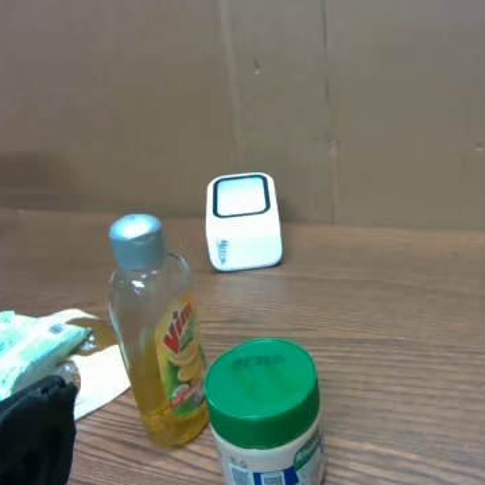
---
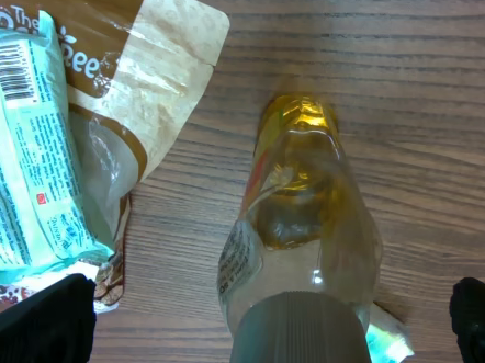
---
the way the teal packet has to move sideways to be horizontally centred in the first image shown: right.
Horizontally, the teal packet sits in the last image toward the left.
